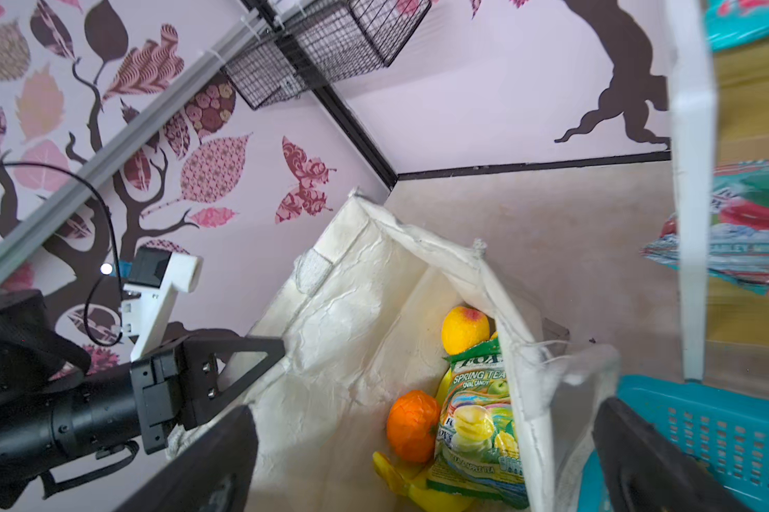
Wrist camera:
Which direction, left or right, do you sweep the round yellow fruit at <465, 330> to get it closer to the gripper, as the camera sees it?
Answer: left
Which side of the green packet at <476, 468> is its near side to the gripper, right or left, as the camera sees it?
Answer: left
